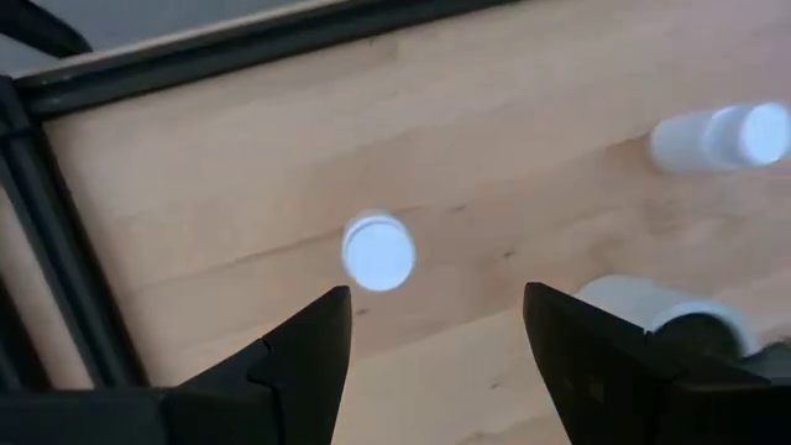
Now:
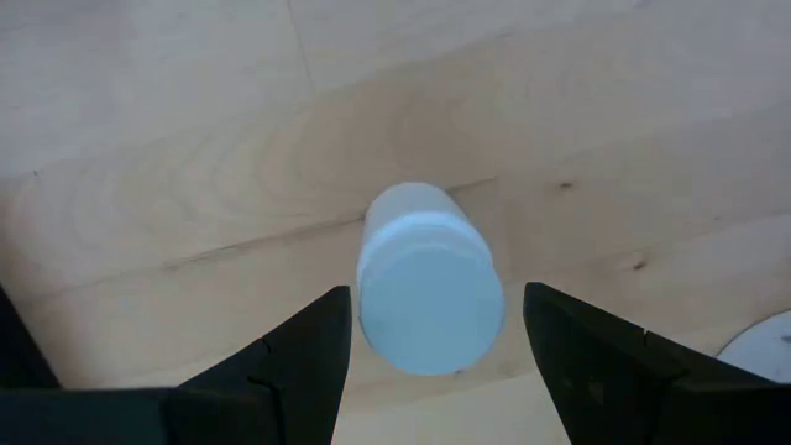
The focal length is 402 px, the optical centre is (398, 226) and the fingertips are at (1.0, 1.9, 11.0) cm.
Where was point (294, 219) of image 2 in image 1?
[296, 235]
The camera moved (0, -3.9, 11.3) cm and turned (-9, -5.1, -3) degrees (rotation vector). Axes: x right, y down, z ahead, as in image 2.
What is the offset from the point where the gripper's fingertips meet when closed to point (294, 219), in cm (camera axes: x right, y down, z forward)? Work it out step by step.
In image 1: (296, 235)
Lens distortion: small
Without the rotation = (296, 235) rotated by (9, 5.1, 3) degrees = (334, 168)
Disparity in y = 168 - 219 = -51 px
Pixels from centre = 168 - 226 = -58 px
Depth = (focal length * move down - pixels from centre * move ahead) / disparity = (402 * (-3.9) - (-58) * 11.3) / (-51) = (-1567.8 - (-655.4)) / (-51) = -912.4 / (-51) = 17.9 cm
Right of the camera = (x - centre x) * depth / focal length = (294 - 398) * 17.9 / 402 = -4.6 cm
Down from the camera = (y - centre y) * depth / focal length = (219 - 226) * 17.9 / 402 = -0.3 cm
Offset = (right, down, depth) - fingertips = (-4.6, -0.3, 17.9) - (1.0, 1.9, 11.0) = (-5.6, -2.2, 6.9) cm
Would the fingertips close on that exact spot? no
